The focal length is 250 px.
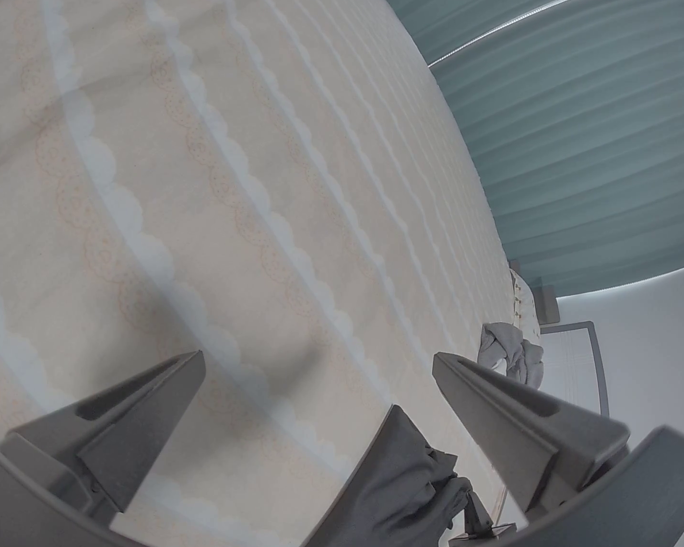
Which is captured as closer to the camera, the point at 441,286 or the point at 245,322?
the point at 245,322

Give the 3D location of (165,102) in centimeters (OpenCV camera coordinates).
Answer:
(-10.3, -9.8, 10.2)

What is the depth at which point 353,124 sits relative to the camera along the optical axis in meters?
0.251

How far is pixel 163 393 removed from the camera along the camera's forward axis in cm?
6.3

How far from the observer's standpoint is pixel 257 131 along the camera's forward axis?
0.153m

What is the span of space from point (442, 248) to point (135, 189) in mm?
406

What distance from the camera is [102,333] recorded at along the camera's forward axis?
7.8 cm

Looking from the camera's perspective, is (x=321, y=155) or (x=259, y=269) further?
(x=321, y=155)

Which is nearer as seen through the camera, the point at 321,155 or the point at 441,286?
the point at 321,155

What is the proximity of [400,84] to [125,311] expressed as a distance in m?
0.582

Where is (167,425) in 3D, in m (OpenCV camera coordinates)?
(-0.055, 0.052, 0.064)

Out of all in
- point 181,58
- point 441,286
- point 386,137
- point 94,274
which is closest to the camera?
point 94,274

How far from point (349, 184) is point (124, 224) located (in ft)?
0.612

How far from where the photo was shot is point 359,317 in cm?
20.9

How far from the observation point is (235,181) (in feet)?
0.454

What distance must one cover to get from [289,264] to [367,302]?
0.087m

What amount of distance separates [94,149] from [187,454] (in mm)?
158

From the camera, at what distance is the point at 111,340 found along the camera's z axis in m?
0.081

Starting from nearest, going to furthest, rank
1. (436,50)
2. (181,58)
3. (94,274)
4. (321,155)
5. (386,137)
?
1. (94,274)
2. (181,58)
3. (321,155)
4. (386,137)
5. (436,50)

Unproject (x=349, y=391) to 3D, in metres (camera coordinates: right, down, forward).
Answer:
(0.007, 0.094, 0.191)

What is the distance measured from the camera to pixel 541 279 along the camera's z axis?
150.4 cm

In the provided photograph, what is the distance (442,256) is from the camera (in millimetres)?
390

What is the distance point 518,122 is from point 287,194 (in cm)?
153.0
